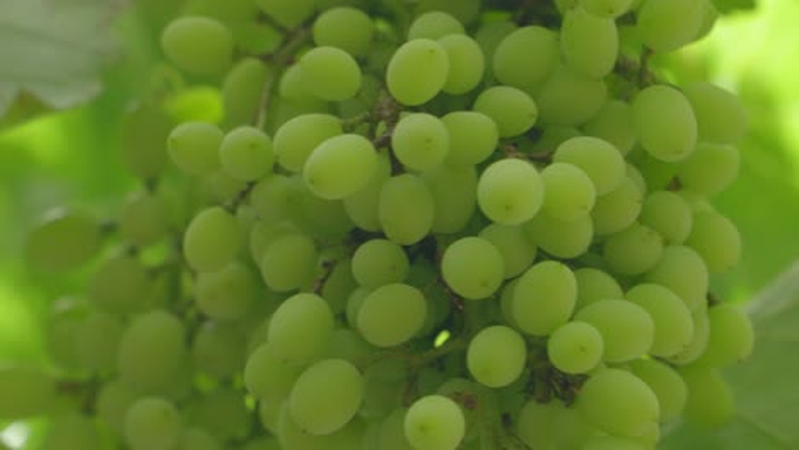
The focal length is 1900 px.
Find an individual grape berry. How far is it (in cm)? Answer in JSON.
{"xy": [198, 45], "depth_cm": 47.7}
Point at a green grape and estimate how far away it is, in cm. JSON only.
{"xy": [618, 403], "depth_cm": 39.5}
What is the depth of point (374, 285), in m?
0.414
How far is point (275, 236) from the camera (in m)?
0.445
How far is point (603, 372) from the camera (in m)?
0.401
